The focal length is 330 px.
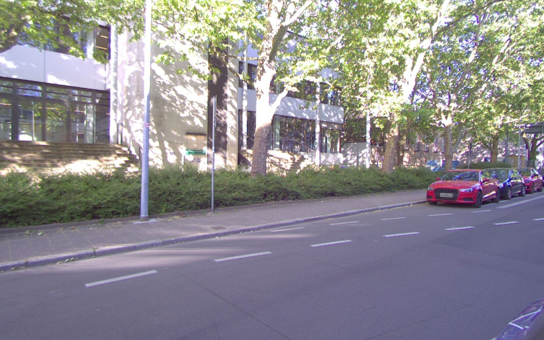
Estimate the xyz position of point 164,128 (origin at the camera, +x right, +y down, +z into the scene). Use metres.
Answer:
(-5.59, -2.04, 16.58)

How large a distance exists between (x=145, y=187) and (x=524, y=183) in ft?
59.9

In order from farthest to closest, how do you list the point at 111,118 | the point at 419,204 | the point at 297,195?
the point at 111,118, the point at 419,204, the point at 297,195

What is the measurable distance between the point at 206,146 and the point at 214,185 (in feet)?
30.8

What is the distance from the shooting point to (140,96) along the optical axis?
52.9 feet

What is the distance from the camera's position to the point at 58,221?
6931 millimetres

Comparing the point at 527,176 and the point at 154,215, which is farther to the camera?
the point at 527,176

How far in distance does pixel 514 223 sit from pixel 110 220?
33.1 feet

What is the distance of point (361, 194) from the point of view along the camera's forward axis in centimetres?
1444

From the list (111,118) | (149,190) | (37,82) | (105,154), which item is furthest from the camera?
(37,82)

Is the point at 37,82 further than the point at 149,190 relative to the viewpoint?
Yes

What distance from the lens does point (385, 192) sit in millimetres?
15850

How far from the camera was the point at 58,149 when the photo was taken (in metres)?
13.6

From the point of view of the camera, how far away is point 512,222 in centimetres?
890

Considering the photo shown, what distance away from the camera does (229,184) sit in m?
10.4

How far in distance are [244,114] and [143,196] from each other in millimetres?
14175

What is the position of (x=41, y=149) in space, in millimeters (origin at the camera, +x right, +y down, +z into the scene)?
(-9607, -832, 13189)

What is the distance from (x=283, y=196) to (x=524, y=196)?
12766 millimetres

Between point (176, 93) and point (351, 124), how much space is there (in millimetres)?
32375

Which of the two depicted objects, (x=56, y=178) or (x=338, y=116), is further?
(x=338, y=116)

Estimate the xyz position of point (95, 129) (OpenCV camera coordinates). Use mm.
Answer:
(-10975, -2429, 19690)

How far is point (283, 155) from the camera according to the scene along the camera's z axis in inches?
888

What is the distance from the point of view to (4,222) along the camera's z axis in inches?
251
